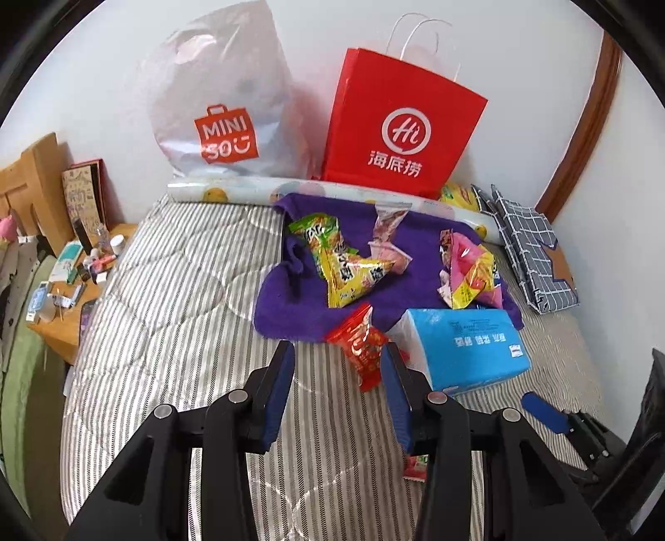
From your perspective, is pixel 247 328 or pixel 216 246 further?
pixel 216 246

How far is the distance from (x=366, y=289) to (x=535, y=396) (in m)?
0.211

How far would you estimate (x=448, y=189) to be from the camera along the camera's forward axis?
1.625ft

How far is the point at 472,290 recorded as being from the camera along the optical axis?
0.296 meters

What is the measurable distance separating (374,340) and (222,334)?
15.0 centimetres

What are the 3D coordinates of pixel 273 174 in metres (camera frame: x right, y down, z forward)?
(-0.102, -0.173, 0.370)

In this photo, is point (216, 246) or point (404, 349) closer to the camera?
point (404, 349)

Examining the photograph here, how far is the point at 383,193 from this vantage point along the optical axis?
398mm

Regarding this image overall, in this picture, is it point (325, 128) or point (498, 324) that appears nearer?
point (498, 324)

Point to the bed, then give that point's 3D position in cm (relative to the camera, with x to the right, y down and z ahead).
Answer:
(175, 291), at (-18.8, 1.0, 25.3)

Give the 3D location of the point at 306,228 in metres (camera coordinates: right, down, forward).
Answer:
(-0.037, -0.067, 0.305)

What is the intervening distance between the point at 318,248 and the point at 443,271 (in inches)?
7.54

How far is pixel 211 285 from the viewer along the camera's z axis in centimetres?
27.3

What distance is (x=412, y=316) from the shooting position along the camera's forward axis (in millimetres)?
237

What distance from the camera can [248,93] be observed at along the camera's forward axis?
25.4 centimetres

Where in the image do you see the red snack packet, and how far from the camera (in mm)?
[360, 343], 230 mm

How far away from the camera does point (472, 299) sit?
0.295 meters

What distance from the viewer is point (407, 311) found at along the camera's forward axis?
0.243 meters

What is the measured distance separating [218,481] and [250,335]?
213 millimetres
